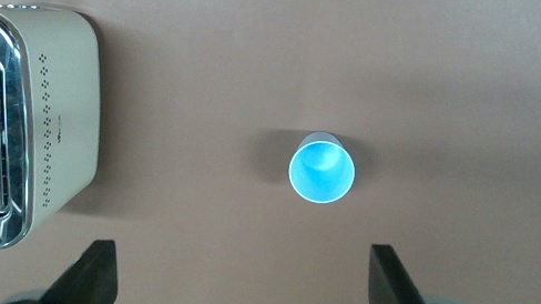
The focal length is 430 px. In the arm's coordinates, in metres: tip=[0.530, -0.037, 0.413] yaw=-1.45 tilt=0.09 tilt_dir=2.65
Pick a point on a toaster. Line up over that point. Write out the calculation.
Toaster: at (9, 71)
Going straight down, the gripper lands at: (279, 99)
Error right in the picture ≈ -0.250 m
Error up in the picture ≈ 0.059 m
Picture right, in the arm's axes = (cos(yaw), sin(yaw)) = (cos(-1.45), sin(-1.45)) = (0.121, -0.993)
Picture up, in the arm's axes = (-sin(yaw), cos(yaw)) = (0.993, 0.121)
Move = error right × picture right + error up × picture up = -0.250 × (0.121, -0.993) + 0.059 × (0.993, 0.121) = (0.028, 0.255) m
Target = tip + move = (0.530, -0.037) + (0.028, 0.255) = (0.558, 0.218) m
Distance to move = √(0.028² + 0.255²) = 0.257 m
Lined up before moving (within 0.02 m)? 0.257 ≥ 0.02, so no
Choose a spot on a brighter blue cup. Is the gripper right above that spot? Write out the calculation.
Brighter blue cup: at (323, 171)
Going straight down, the gripper lands at: (279, 99)
Error right in the picture ≈ 0.057 m
Error up in the picture ≈ -0.099 m
Picture right, in the arm's axes = (cos(yaw), sin(yaw)) = (cos(-1.45), sin(-1.45)) = (0.121, -0.993)
Picture up, in the arm's axes = (-sin(yaw), cos(yaw)) = (0.993, 0.121)
Move = error right × picture right + error up × picture up = 0.057 × (0.121, -0.993) + (-0.099) × (0.993, 0.121) = (-0.091, -0.069) m
Target = tip + move = (0.530, -0.037) + (-0.091, -0.069) = (0.439, -0.106) m
Distance to move = √((-0.091)² + (-0.069)²) = 0.114 m
Lined up (within 0.02 m)? 0.114 ≥ 0.02, so no
